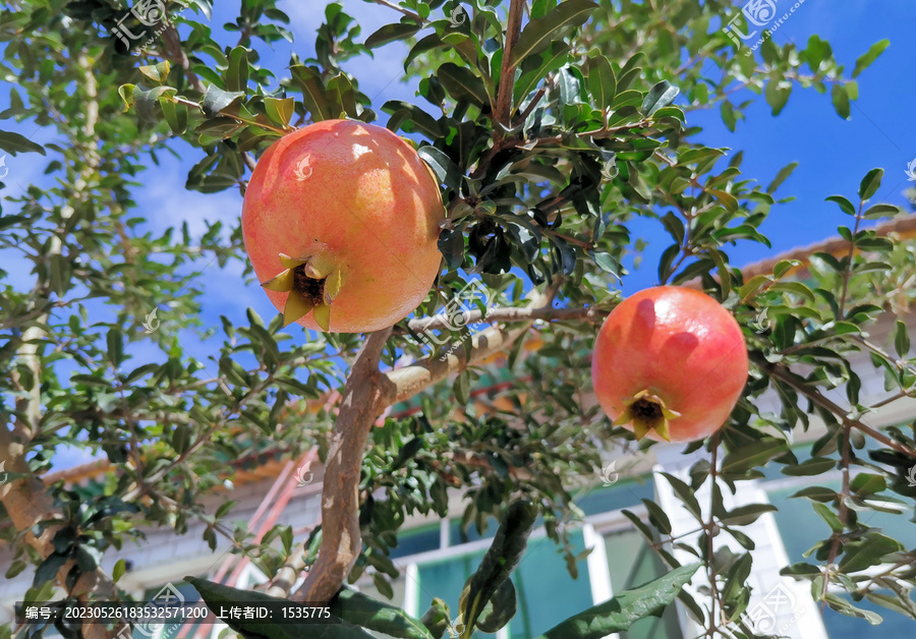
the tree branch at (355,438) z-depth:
48 cm
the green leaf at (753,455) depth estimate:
50 cm
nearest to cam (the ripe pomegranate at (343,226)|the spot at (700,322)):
the ripe pomegranate at (343,226)
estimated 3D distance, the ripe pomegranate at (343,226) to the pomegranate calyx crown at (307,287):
3 cm
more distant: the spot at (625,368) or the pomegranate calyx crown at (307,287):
the spot at (625,368)
